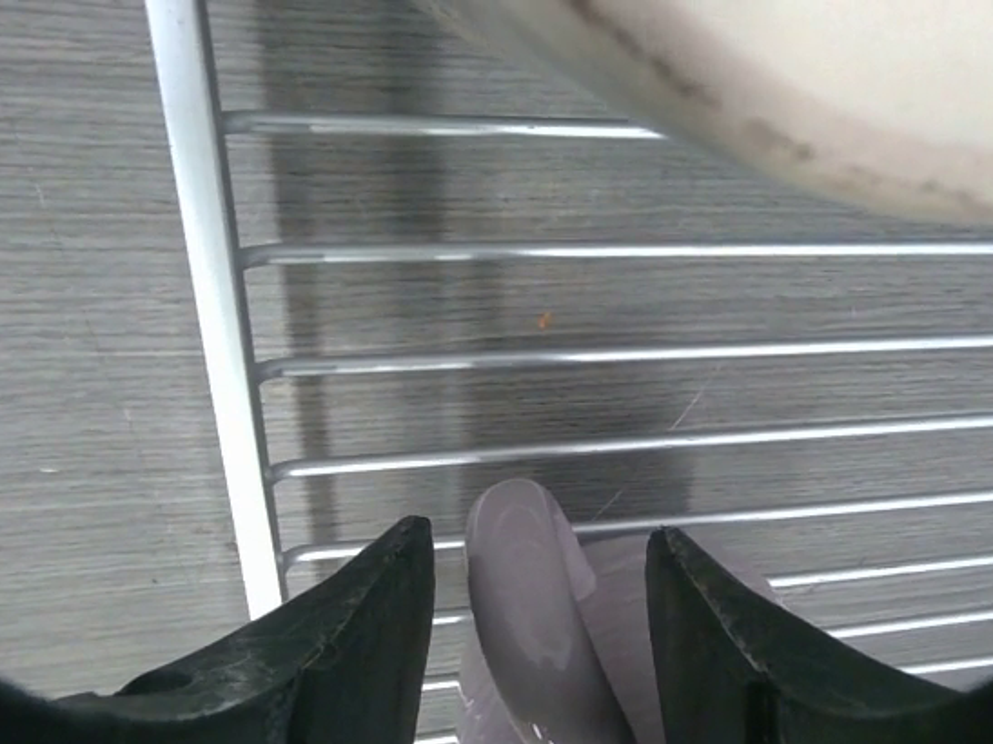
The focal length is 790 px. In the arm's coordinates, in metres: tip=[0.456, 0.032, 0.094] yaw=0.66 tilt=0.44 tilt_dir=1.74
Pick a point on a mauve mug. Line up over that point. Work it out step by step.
Mauve mug: at (560, 734)
Going straight down, the gripper lands at: (537, 540)
Error right in the picture ~ -0.004 m
Error up in the picture ~ -0.013 m
Picture right, in the arm's axes = (cos(yaw), sin(yaw)) = (cos(0.66), sin(0.66)) = (0.790, 0.613)
Picture up, in the arm's axes = (-sin(yaw), cos(yaw)) = (-0.613, 0.790)
Move = error right * picture right + error up * picture up = -0.004 * (0.790, 0.613) + (-0.013) * (-0.613, 0.790) = (0.005, -0.013) m
New position = tip + move = (0.456, 0.032) + (0.005, -0.013) = (0.461, 0.019) m
Length of the move = sqrt(0.005**2 + (-0.013)**2) = 0.014 m
Already lined up (within 0.02 m)? 0.014 < 0.02, so yes
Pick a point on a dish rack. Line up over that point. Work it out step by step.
Dish rack: at (202, 126)
Going straight down, the gripper lands at: (537, 540)
Error right in the picture ~ -0.046 m
Error up in the picture ~ 0.074 m
Picture right, in the arm's axes = (cos(yaw), sin(yaw)) = (cos(0.66), sin(0.66)) = (0.790, 0.613)
Picture up, in the arm's axes = (-sin(yaw), cos(yaw)) = (-0.613, 0.790)
Move = error right * picture right + error up * picture up = -0.046 * (0.790, 0.613) + 0.074 * (-0.613, 0.790) = (-0.082, 0.030) m
New position = tip + move = (0.456, 0.032) + (-0.082, 0.030) = (0.374, 0.062) m
Length of the move = sqrt((-0.082)**2 + 0.030**2) = 0.087 m
Already lined up (within 0.02 m)? 0.087 >= 0.02, so no
